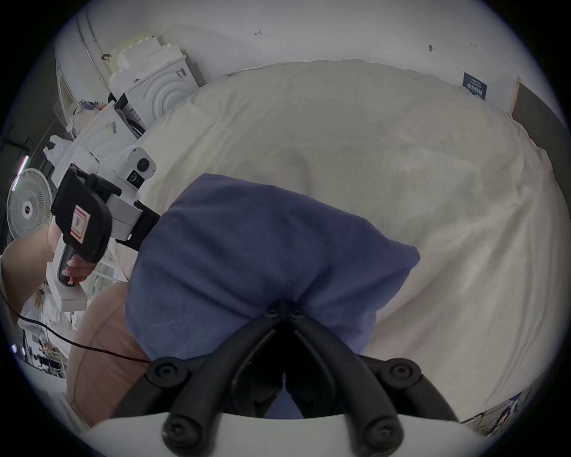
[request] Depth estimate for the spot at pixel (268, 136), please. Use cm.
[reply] 22.3
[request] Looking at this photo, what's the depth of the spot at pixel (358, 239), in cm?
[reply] 10.8
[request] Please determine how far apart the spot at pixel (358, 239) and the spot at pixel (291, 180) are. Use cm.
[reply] 9.8
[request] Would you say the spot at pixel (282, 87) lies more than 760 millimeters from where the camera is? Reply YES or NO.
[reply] NO
